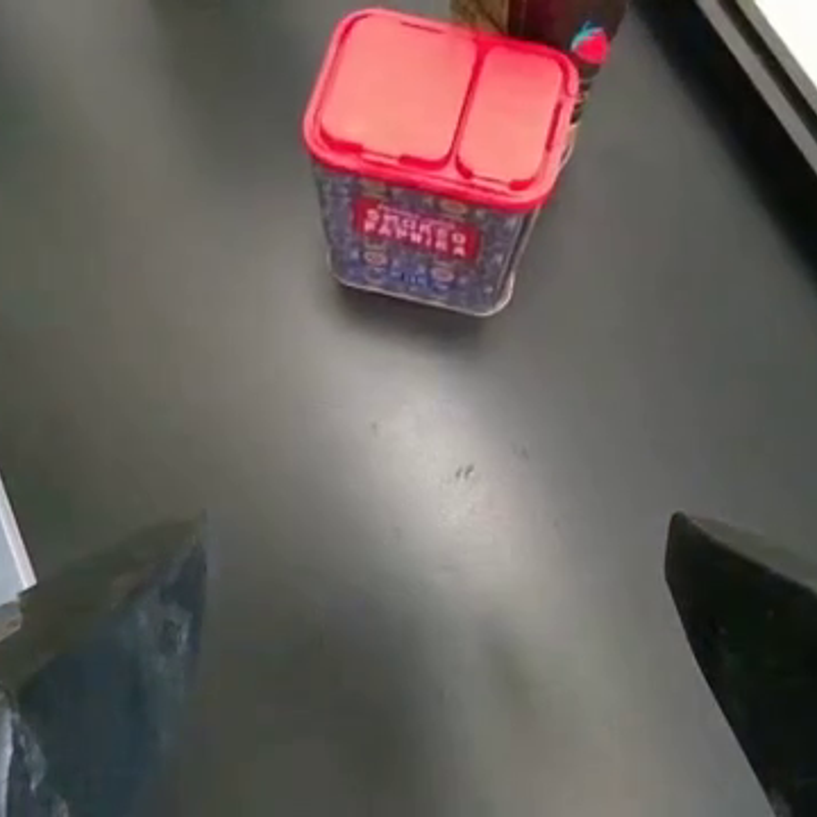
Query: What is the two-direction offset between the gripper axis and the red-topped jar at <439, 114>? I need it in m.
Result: 0.006m right, 0.061m up
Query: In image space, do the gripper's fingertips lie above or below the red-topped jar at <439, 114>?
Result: below
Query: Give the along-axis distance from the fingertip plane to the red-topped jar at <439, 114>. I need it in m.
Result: 0.105m
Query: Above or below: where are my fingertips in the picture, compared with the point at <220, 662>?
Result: above
